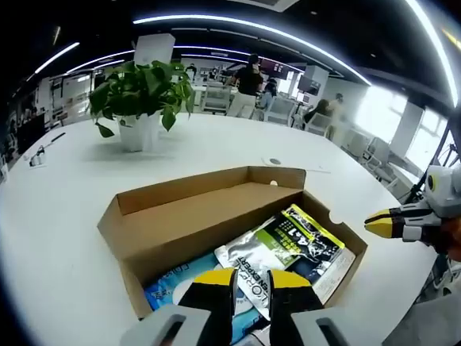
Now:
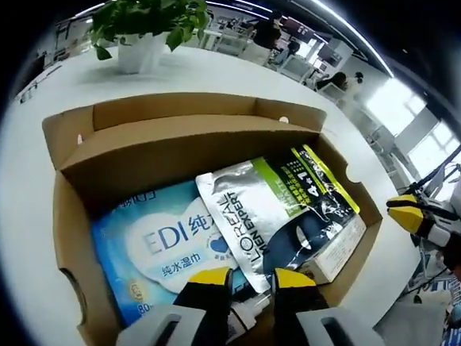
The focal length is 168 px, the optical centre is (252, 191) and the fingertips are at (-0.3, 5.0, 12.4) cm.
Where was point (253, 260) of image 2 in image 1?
[263, 300]
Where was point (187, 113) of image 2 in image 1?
[194, 194]
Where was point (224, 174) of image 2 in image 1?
[233, 244]
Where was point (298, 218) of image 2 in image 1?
[292, 265]
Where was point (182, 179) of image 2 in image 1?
[205, 253]
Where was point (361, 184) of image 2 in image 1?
[343, 224]
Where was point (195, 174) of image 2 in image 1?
[213, 248]
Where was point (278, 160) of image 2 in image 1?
[271, 224]
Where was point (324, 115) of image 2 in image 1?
[304, 173]
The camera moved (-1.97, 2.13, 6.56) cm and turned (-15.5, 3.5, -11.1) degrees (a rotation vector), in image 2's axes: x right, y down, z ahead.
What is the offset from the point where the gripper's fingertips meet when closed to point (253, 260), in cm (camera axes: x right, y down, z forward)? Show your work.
In image 1: (263, 300)
Lens distortion: too large to triangulate
Estimated depth ≈ 13.0 cm
Right of the camera ≈ 0.1 cm
Down from the camera ≈ 5.7 cm
From the fingertips = (right, down, depth) − fingertips = (0.1, 5.7, 13.0) − (-0.3, 5.0, 12.4) = (0.4, 0.7, 0.6) cm
Would the fingertips close on that exact spot? maybe
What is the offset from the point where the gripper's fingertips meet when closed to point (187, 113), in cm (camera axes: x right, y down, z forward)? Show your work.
In image 1: (194, 194)
Lens distortion: too large to triangulate
Estimated depth ≈ 23.2 cm
Right of the camera ≈ -10.4 cm
Down from the camera ≈ -12.3 cm
From the fingertips = (right, down, depth) − fingertips = (-10.4, -12.3, 23.2) − (-0.3, 5.0, 12.4) = (-10.1, -17.3, 10.8) cm
Would the fingertips close on that exact spot? no
